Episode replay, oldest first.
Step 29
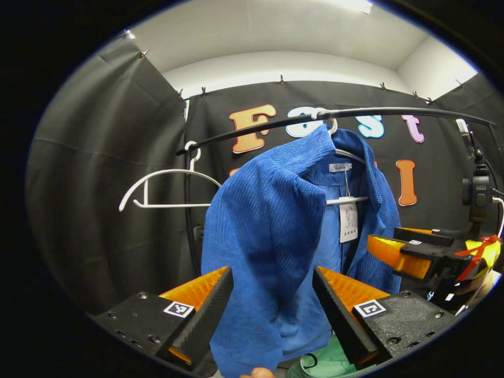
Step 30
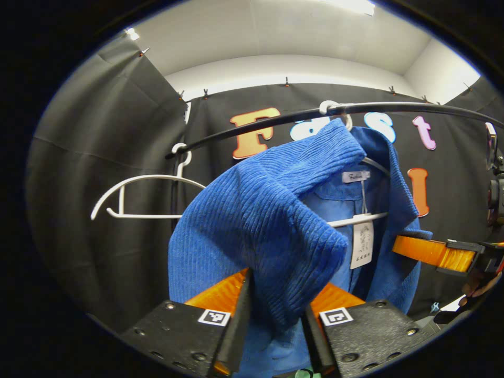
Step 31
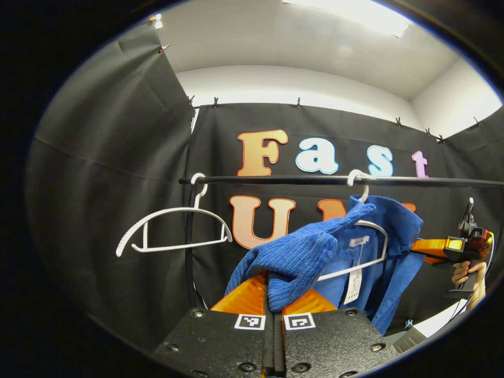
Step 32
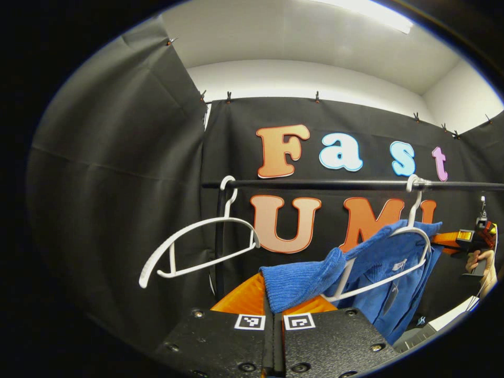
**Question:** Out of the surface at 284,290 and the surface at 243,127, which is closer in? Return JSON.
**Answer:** {"result": "surface at 284,290"}

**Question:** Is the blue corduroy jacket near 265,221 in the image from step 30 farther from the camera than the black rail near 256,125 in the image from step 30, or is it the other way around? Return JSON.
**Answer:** {"result": "black rail"}

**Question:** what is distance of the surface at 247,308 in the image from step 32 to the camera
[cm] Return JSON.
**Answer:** {"result_cm": 7.6}

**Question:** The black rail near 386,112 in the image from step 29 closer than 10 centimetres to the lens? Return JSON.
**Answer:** {"result": false}

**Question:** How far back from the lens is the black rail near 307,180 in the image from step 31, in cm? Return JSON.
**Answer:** {"result_cm": 27.4}

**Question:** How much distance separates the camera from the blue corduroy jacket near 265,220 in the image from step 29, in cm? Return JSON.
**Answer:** {"result_cm": 17.4}

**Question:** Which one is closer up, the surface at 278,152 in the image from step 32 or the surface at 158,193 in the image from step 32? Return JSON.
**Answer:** {"result": "surface at 158,193 in the image from step 32"}

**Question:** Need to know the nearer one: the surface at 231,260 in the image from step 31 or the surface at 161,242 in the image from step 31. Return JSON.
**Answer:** {"result": "surface at 161,242 in the image from step 31"}

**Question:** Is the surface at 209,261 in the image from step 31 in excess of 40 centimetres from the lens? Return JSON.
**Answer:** {"result": true}

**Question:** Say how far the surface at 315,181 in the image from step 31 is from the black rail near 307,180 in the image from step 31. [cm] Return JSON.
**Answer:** {"result_cm": 1.3}

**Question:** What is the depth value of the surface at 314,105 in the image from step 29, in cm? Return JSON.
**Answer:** {"result_cm": 82.1}

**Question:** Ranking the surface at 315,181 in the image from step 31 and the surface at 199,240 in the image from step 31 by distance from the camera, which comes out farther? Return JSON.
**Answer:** {"result": "surface at 199,240 in the image from step 31"}

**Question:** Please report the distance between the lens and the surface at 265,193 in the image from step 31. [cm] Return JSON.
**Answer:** {"result_cm": 81.7}

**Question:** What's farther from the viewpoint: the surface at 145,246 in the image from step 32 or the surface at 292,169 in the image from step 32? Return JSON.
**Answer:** {"result": "surface at 292,169 in the image from step 32"}

